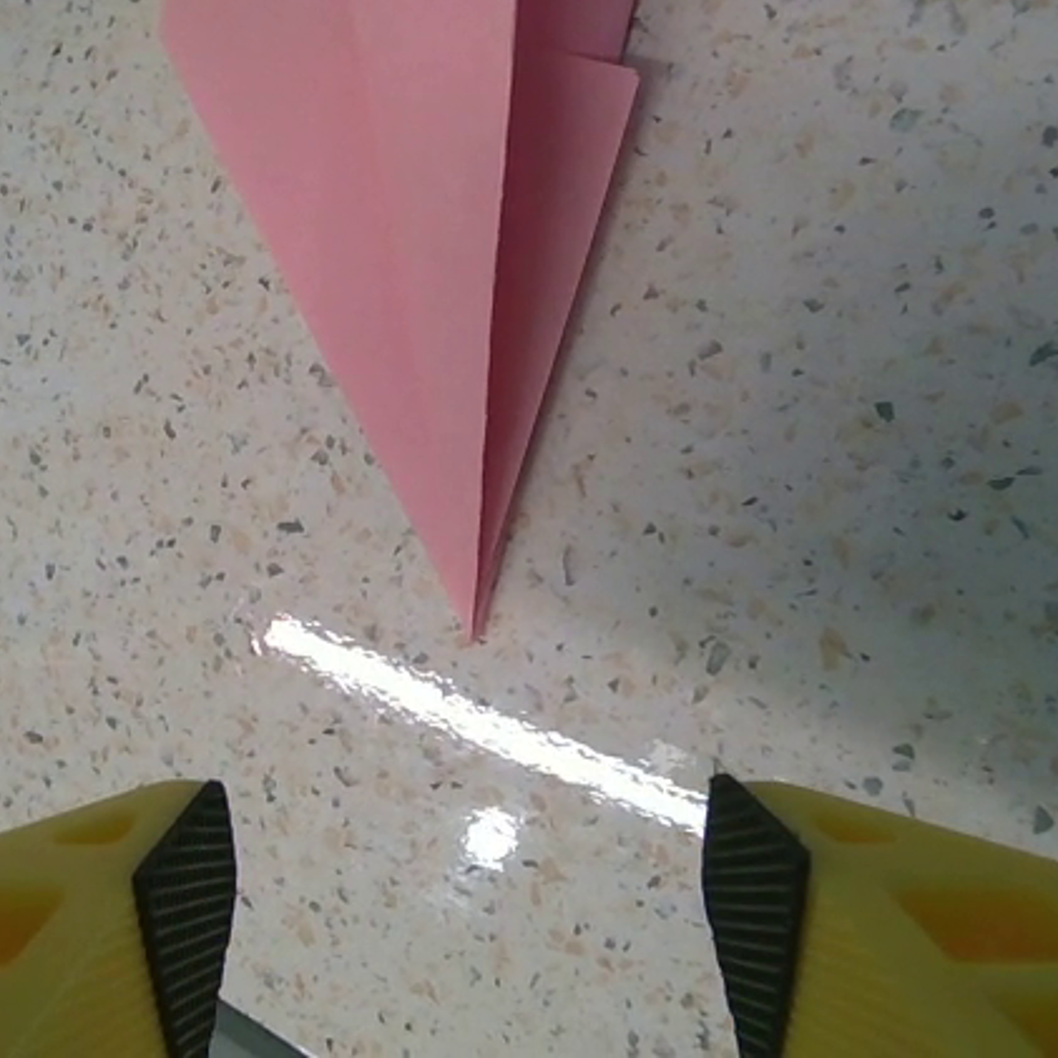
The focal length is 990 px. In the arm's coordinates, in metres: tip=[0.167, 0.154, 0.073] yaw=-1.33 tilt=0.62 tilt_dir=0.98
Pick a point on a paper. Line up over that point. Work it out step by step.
Paper: pixel (393, 26)
Where the gripper would land: (658, 679)
Error right in the image ≈ -0.041 m
Error up in the image ≈ 0.108 m
Image right, in the arm's axes = (cos(yaw), sin(yaw)) = (cos(-1.33), sin(-1.33)) = (0.238, -0.971)
Image up, in the arm's axes = (-sin(yaw), cos(yaw)) = (0.971, 0.238)
Move = error right × image right + error up × image up = -0.041 × (0.238, -0.971) + 0.108 × (0.971, 0.238) = (0.095, 0.066) m
New position = tip + move = (0.167, 0.154) + (0.095, 0.066) = (0.262, 0.220) m
Distance to move = √(0.095² + 0.066²) = 0.116 m
Lined up to begin with (within 0.02 m)? 0.116 ≥ 0.02, so no
